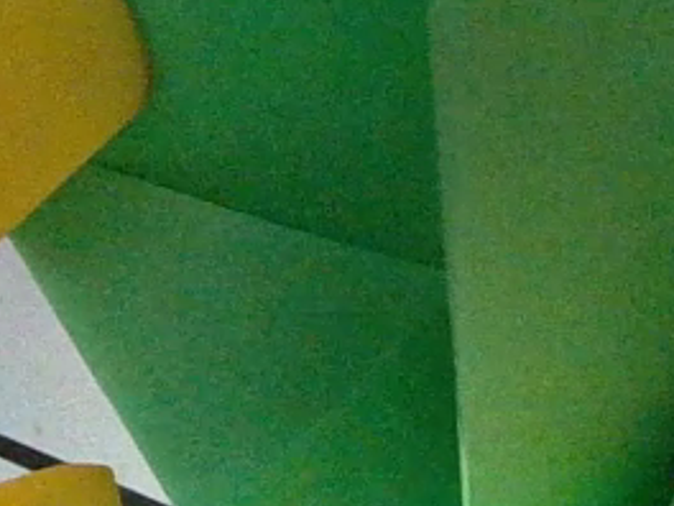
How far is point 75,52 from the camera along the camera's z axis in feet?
0.310

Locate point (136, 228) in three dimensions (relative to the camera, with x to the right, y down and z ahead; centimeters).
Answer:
(-2.1, -0.3, 10.6)

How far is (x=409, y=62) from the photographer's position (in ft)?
0.301

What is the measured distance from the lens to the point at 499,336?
0.075m

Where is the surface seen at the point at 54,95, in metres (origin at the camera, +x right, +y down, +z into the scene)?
(-0.026, -0.014, 0.092)

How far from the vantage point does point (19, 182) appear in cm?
8.9

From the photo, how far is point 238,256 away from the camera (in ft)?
0.339

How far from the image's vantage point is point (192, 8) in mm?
98

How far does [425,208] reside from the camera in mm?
95

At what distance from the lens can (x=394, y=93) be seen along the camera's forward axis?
9.3cm

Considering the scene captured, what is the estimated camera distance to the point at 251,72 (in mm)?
97

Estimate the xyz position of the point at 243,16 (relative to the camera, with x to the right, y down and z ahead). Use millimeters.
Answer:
(-9, -23, 96)
